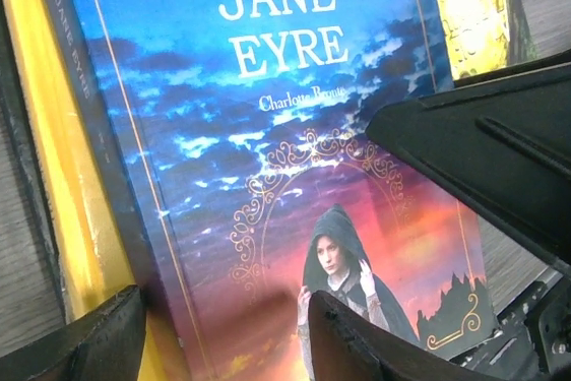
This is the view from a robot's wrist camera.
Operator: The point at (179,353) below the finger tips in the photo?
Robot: Yes.
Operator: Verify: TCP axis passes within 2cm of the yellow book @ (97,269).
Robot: No.
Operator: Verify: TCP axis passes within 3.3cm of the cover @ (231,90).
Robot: No.
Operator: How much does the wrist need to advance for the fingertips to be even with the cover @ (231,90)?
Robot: About 4.7cm.
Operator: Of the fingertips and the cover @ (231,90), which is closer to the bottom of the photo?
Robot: The fingertips.
